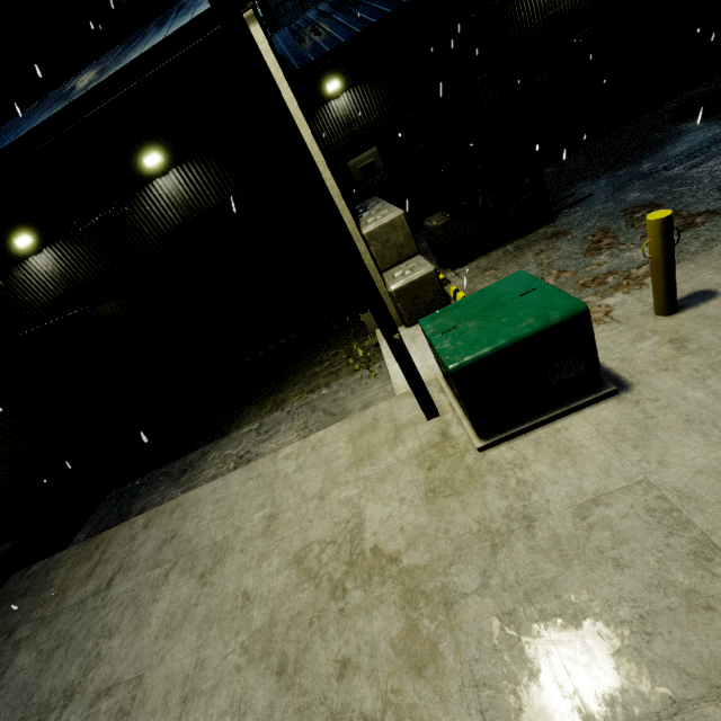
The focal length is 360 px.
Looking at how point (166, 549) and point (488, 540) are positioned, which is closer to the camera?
point (488, 540)

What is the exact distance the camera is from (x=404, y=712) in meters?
2.44

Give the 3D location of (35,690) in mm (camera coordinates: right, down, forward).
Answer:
(-3663, 3713, 4062)

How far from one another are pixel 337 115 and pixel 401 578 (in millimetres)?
17847

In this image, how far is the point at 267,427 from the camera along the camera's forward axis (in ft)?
25.0

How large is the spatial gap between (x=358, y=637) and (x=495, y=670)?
3.55 feet

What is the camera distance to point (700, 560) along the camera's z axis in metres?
2.36

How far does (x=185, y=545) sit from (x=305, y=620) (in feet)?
8.00

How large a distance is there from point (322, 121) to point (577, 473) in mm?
17404

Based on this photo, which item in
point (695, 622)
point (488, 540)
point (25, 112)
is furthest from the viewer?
point (25, 112)

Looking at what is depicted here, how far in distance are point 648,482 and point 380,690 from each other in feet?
8.46

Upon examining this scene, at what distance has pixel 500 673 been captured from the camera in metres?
2.38

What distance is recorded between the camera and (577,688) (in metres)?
2.16

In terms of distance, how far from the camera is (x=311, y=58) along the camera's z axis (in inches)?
405

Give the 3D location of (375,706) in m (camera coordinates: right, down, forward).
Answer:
(0.11, 2.44, 2.54)

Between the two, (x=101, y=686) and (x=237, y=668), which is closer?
(x=237, y=668)

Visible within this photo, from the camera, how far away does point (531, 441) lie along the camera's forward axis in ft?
12.0

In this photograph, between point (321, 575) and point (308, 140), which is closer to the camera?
point (321, 575)

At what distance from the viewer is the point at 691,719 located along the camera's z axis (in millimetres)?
1889

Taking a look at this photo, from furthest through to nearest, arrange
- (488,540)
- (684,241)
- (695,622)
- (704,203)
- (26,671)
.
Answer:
(704,203) > (684,241) > (26,671) > (488,540) > (695,622)

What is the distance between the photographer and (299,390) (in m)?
8.46

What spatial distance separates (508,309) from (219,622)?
4366 millimetres

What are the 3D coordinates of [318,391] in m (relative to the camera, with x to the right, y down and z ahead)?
(-0.93, 0.68, 7.93)
